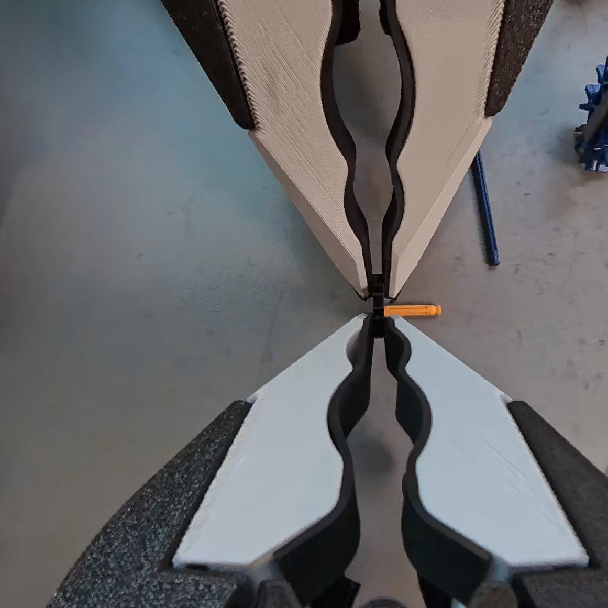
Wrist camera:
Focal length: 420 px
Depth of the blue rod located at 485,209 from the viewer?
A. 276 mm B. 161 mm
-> B.
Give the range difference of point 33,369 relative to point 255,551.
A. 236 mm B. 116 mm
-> B.
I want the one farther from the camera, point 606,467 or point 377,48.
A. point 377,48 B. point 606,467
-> A.
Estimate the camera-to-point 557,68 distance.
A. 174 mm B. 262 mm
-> A.
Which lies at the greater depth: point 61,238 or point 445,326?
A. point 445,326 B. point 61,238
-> B.
